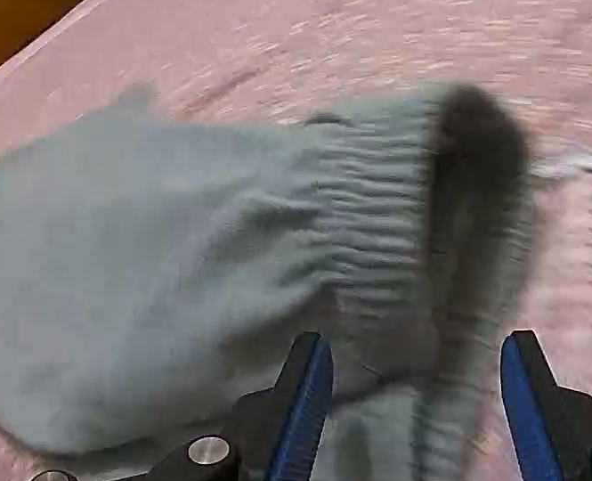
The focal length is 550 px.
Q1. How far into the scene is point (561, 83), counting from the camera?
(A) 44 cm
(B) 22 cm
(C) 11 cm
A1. (B) 22 cm

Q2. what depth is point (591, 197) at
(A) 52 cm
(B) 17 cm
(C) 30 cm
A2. (B) 17 cm

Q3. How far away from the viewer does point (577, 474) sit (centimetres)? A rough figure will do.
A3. 7 cm

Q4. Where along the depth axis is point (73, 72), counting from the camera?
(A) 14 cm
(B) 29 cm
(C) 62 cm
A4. (C) 62 cm

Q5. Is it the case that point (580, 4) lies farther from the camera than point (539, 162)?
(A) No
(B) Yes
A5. (B) Yes

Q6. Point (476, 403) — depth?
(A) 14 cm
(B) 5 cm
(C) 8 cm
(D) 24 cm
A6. (A) 14 cm

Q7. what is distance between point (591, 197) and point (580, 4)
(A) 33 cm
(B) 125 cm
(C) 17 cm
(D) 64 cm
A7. (C) 17 cm

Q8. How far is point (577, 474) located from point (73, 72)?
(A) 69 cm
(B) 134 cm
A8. (A) 69 cm

